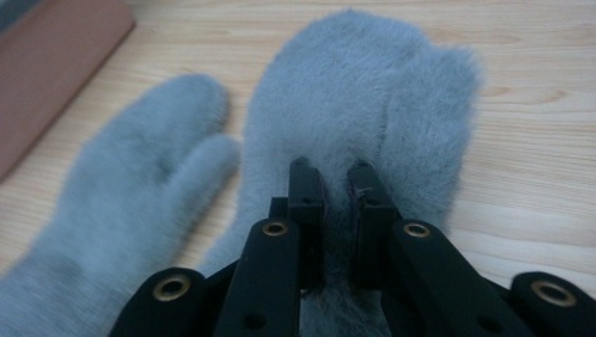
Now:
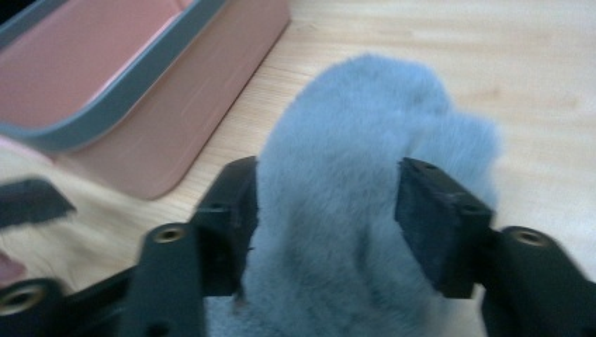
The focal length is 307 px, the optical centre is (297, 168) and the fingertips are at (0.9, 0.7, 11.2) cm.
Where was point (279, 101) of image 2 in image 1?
[118, 98]
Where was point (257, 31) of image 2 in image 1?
[89, 36]
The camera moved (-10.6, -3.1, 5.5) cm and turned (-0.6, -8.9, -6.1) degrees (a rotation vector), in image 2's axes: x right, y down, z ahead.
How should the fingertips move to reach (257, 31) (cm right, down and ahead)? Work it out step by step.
Match in image 1: (89, 36)
Lens distortion: small
With the camera's turn undone = (89, 36) rotated by (0.6, 8.9, 6.1) degrees = (165, 26)
Disparity in x = 165 − 257 = -92 px
Pixels from centre = 165 − 297 = -132 px
Depth = (focal length × move right − pixels from centre × move ahead) ÷ disparity = (307 × (-10.6) − (-132) × 5.5) ÷ (-92) = (-3254.2 − (-726)) ÷ (-92) = -2528.2 ÷ (-92) = 27.5 cm
Right of the camera = (x − centre x) × depth ÷ focal length = (257 − 297) × 27.5 ÷ 307 = -3.6 cm
Down from the camera = (y − centre y) × depth ÷ focal length = (31 − 168) × 27.5 ÷ 307 = -12.3 cm
Offset = (right, down, depth) − fingertips = (-3.6, -12.3, 27.5) − (0.9, 0.7, 11.2) = (-4.5, -13.0, 16.3) cm
Is that point where the fingertips would close? no
